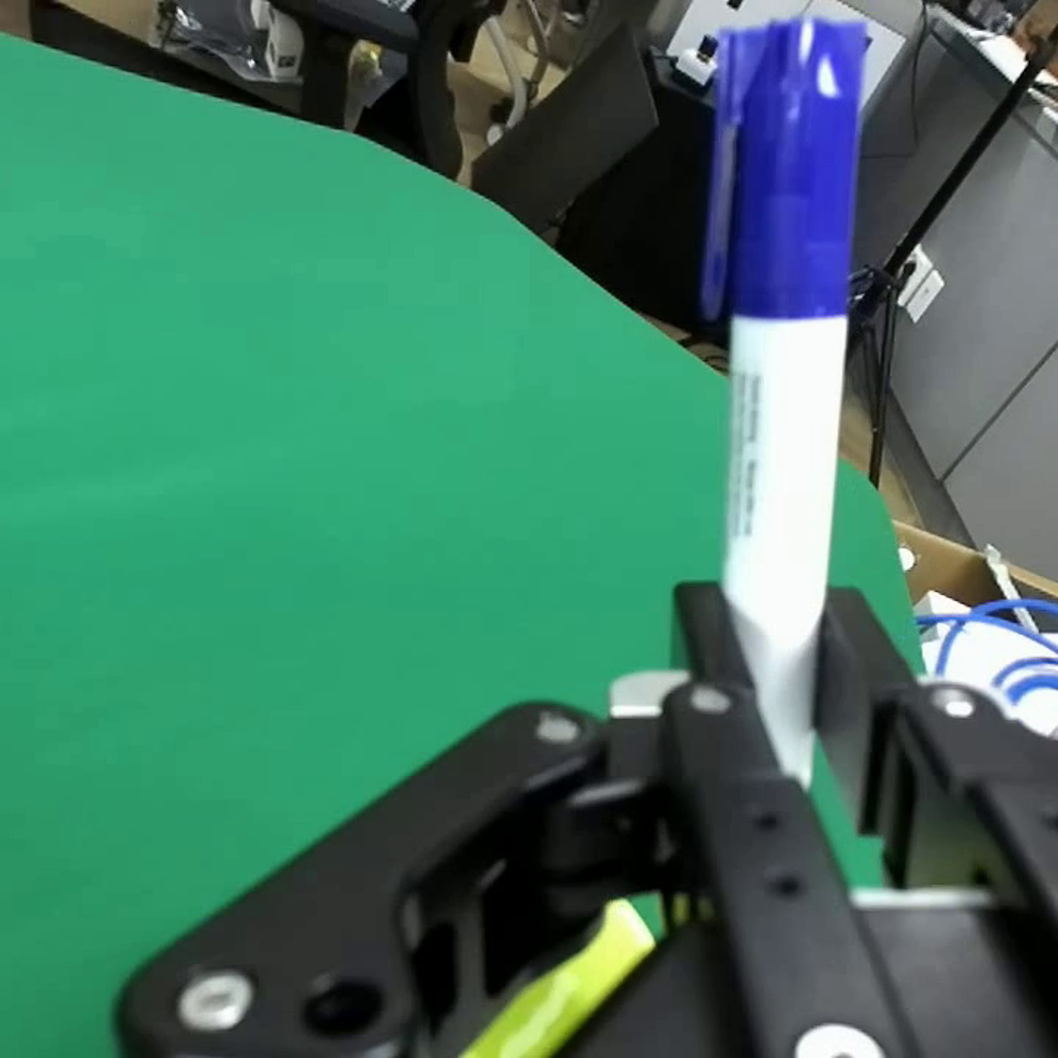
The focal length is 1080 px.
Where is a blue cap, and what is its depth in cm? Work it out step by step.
Position in the image: (782, 200)
Endpoints: (713, 165), (856, 175)
Size in pixels = sqrt((856 - 713)^2 + (175 - 165)^2) = 143 px
Actual size ≈ 1.9 cm
Depth = focal length * actual size / size in pixels = 1080 * 1.9 / 143 = 14.3 cm
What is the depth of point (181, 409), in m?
0.453
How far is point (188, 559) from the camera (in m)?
0.396
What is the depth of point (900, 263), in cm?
286.6
